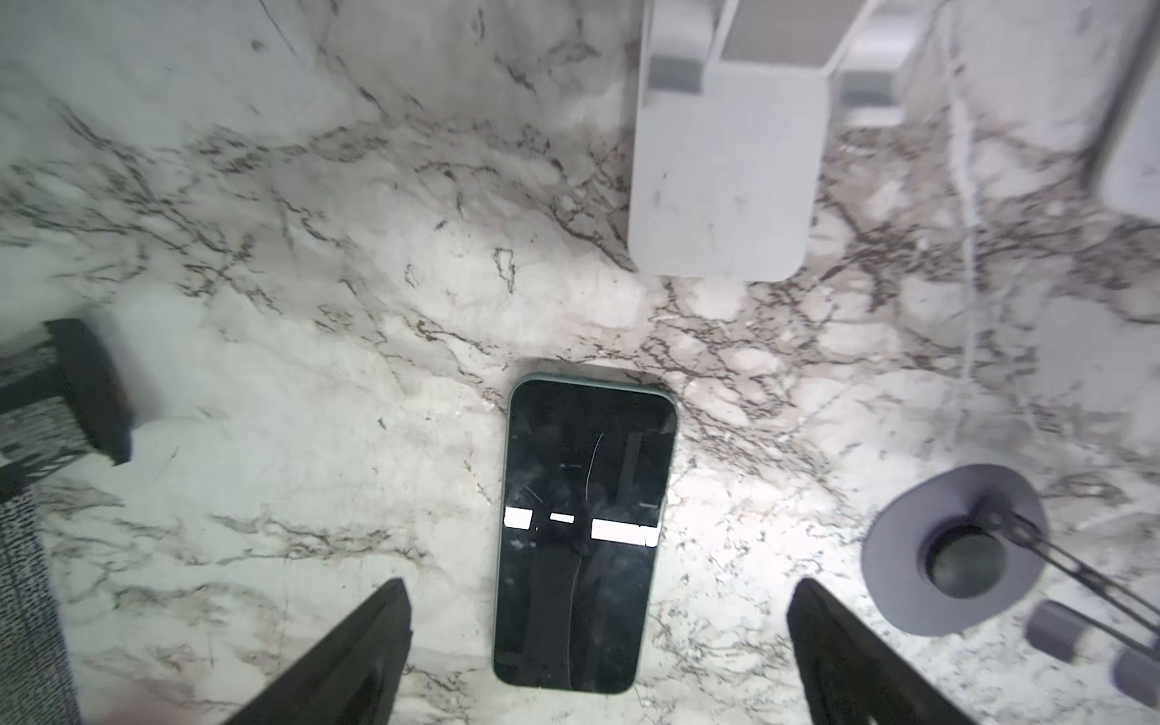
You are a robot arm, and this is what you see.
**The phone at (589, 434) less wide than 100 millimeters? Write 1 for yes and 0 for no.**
1

